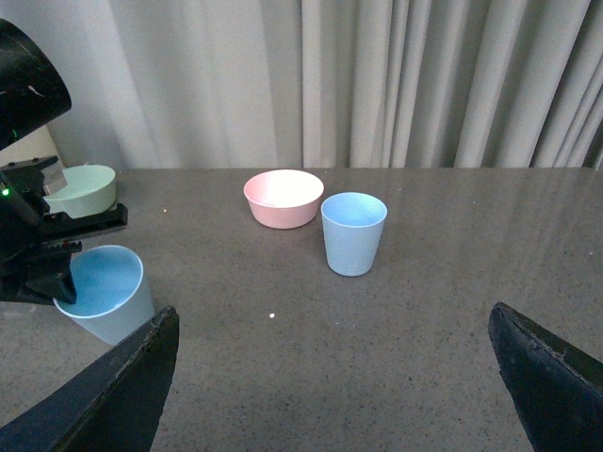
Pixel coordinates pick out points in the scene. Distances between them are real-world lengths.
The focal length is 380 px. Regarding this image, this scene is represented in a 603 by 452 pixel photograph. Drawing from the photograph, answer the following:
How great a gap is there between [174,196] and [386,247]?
1.226 ft

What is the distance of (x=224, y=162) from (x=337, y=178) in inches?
9.04

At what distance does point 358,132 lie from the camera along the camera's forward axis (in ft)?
2.295

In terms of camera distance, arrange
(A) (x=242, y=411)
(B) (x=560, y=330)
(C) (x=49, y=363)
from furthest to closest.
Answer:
(B) (x=560, y=330) > (C) (x=49, y=363) > (A) (x=242, y=411)

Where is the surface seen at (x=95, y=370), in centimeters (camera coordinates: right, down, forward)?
(-4.0, 2.7, 7.3)

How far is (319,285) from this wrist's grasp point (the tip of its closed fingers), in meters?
0.359

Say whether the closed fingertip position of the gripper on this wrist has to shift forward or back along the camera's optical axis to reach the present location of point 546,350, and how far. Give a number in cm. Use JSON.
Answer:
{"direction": "back", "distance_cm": 2.2}

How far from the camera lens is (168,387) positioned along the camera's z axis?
0.092 metres

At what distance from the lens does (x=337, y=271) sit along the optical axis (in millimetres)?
472

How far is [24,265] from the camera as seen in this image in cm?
28.6

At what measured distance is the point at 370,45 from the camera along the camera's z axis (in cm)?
60.3

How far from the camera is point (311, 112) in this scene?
2.195 ft

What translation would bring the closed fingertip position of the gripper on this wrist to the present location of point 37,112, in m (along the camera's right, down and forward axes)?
(-0.174, -0.097, 0.133)

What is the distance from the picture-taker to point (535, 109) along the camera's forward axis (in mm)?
652

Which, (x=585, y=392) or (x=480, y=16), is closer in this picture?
(x=585, y=392)

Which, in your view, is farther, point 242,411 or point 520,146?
point 520,146

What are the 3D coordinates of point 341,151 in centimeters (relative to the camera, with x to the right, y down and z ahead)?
(7.8, -15.7, 74.0)

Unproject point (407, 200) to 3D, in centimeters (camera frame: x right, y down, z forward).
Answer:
(17.9, -5.2, 63.5)

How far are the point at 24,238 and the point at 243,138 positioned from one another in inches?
19.15

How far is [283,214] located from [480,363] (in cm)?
30.7

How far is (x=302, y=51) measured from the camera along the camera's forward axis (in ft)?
1.991

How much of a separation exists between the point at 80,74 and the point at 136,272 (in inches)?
19.38

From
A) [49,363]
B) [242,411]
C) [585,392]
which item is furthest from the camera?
[49,363]

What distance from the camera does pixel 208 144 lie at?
2.406 ft

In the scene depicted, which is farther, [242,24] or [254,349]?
[242,24]

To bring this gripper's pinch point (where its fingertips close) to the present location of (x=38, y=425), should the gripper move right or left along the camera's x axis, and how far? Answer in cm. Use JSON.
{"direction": "left", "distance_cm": 5.1}

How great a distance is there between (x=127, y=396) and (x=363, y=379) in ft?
1.003
